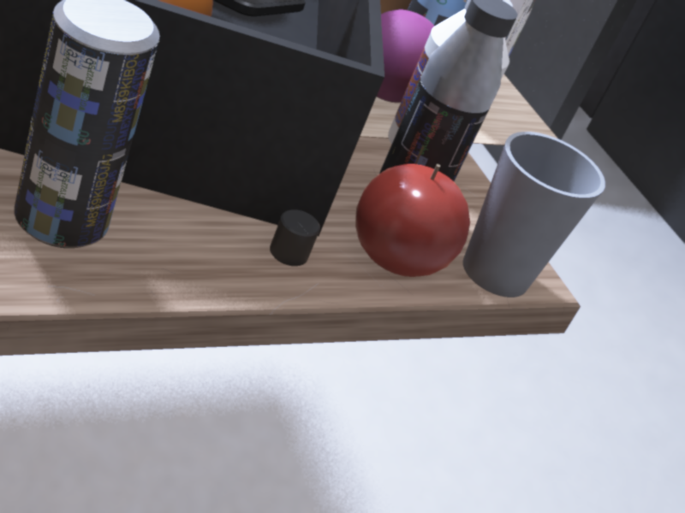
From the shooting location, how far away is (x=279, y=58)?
24.86 inches

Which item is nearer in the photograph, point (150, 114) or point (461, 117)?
point (150, 114)

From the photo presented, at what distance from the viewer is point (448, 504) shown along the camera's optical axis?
1671 mm

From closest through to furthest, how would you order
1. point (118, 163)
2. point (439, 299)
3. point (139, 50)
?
1. point (139, 50)
2. point (118, 163)
3. point (439, 299)

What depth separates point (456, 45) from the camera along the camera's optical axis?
692mm

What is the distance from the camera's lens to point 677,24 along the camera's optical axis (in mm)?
2551

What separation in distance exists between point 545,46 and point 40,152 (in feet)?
6.340

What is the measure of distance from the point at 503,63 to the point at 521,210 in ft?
0.485

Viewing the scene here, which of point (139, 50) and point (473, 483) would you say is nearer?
point (139, 50)

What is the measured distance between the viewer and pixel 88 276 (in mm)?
609

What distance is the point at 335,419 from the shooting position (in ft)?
5.675

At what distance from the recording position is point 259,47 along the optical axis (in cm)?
62.7

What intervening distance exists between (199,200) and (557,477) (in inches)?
49.21

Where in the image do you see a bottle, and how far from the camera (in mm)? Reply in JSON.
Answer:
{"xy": [455, 91], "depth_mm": 696}

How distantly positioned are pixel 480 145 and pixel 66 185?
6.721ft

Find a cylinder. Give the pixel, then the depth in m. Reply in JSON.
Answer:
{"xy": [294, 238], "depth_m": 0.662}

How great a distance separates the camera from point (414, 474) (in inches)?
66.78

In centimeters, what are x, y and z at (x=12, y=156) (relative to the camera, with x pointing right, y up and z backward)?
(-19.7, 5.9, -66.7)

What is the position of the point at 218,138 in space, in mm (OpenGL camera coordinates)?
(-73, 70, -664)
